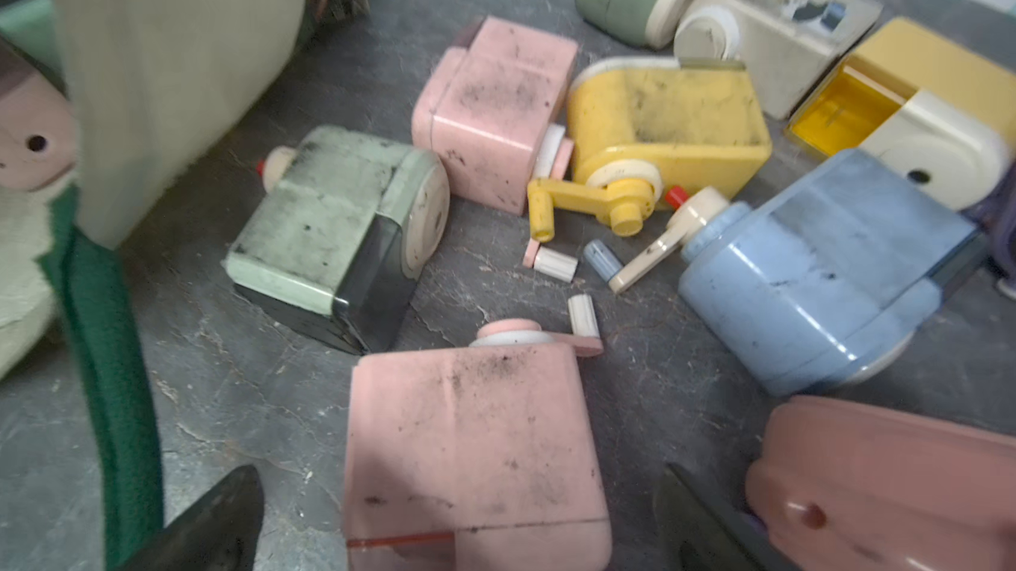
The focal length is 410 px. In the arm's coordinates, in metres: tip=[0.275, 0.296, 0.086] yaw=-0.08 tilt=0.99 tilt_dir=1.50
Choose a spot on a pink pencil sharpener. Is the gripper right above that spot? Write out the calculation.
Pink pencil sharpener: pixel (476, 502)
Spot straight below the gripper: (466, 505)
Gap right in the image ≈ 0.003 m
Gap up in the image ≈ 0.000 m
Image right, in the arm's axes = (cos(yaw), sin(yaw)) = (cos(-0.08), sin(-0.08)) = (0.997, -0.080)
Image up, in the arm's axes = (-sin(yaw), cos(yaw)) = (0.080, 0.997)
Move = gap right × image right + gap up × image up = 0.003 × (0.997, -0.080) + 0.000 × (0.080, 0.997) = (0.003, 0.000) m
Target = tip + move = (0.275, 0.296) + (0.003, 0.000) = (0.278, 0.296) m
Distance to move = √(0.003² + 0.000²) = 0.003 m
Lined up (within 0.02 m)? 0.003 < 0.02, so yes
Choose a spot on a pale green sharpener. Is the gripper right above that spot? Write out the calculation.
Pale green sharpener: pixel (335, 244)
Spot straight below the gripper: (466, 505)
Gap right in the image ≈ -0.048 m
Gap up in the image ≈ 0.078 m
Image right, in the arm's axes = (cos(yaw), sin(yaw)) = (cos(-0.08), sin(-0.08)) = (0.997, -0.080)
Image up, in the arm's axes = (-sin(yaw), cos(yaw)) = (0.080, 0.997)
Move = gap right × image right + gap up × image up = -0.048 × (0.997, -0.080) + 0.078 × (0.080, 0.997) = (-0.042, 0.082) m
Target = tip + move = (0.275, 0.296) + (-0.042, 0.082) = (0.233, 0.378) m
Distance to move = √((-0.042)² + 0.082²) = 0.092 m
Lined up (within 0.02 m)? 0.092 ≥ 0.02, so no
